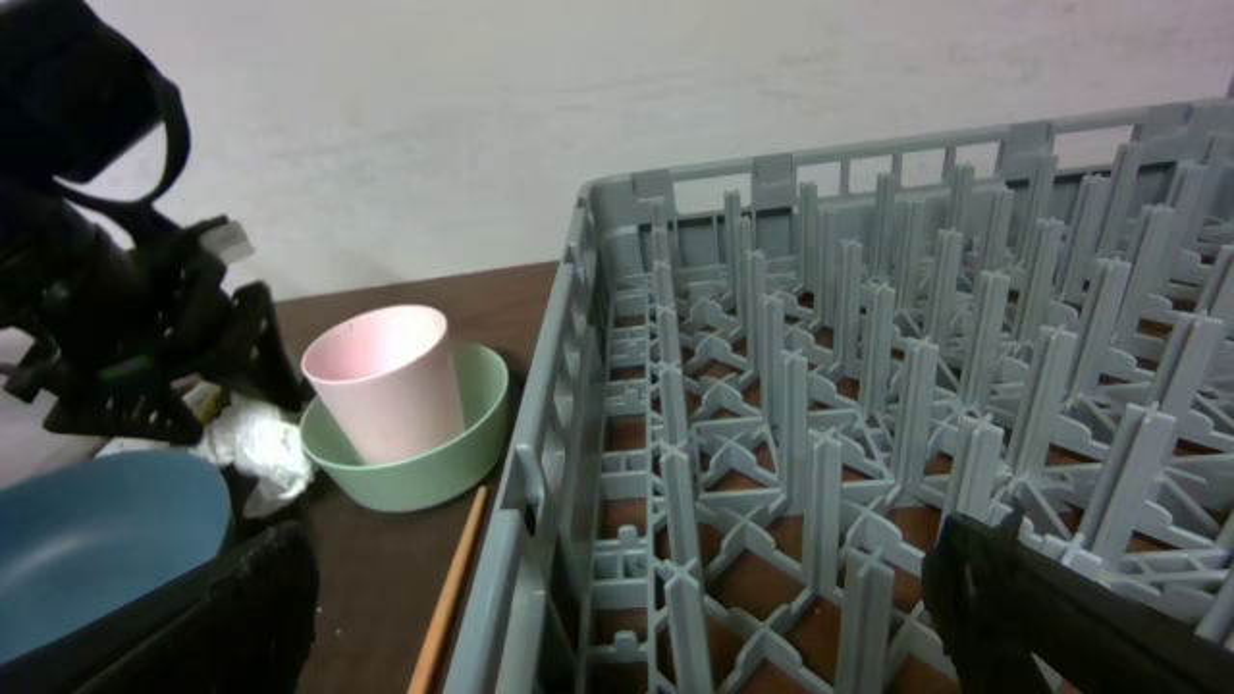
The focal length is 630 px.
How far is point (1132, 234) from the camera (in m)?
0.438
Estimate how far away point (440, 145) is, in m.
0.567
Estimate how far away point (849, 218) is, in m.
0.495
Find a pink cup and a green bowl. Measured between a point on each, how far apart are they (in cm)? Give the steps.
Pink cup: at (388, 384), depth ≈ 30.0 cm
Green bowl: at (409, 484), depth ≈ 31.6 cm
Gap across the image ≈ 5.2 cm
Depth gap = 31.6 - 30.0 = 1.6 cm
Distance = sqrt(gap across the image^2 + depth gap^2) = sqrt(5.2^2 + 1.6^2) = 5.4 cm
